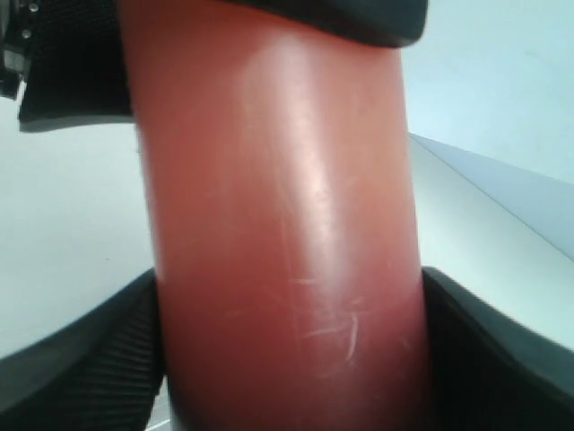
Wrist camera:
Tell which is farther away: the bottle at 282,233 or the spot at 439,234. The spot at 439,234 is the farther one.
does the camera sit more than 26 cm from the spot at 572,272 yes
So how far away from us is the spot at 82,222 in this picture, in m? About 0.416 m from the camera.
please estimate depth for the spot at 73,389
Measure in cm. It's roughly 6.3 cm from the lens.
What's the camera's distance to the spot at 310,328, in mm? Around 83 mm.
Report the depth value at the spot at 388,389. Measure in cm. Maybe 8.3 cm.
